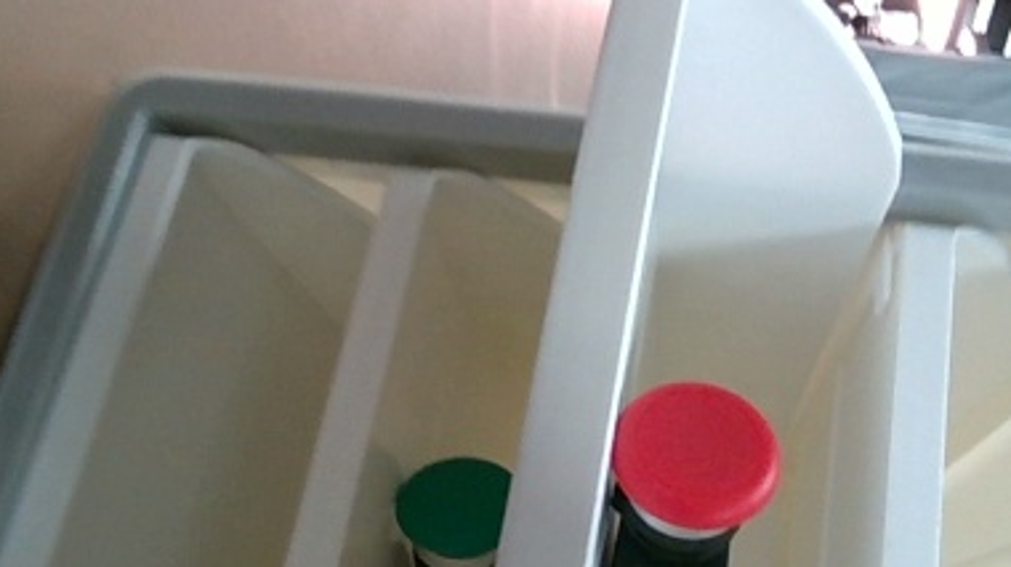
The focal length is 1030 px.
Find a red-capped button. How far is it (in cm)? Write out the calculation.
Pixel: (698, 461)
Endpoints: (697, 384), (697, 531)
Apparent size = 531 - 384 = 147 px
Actual size: about 2.5 cm
Depth = focal length * actual size / apparent size = 1030 * 2.5 / 147 = 17.5 cm
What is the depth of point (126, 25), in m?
0.283
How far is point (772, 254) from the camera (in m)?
0.260
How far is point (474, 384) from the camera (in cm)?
34.5
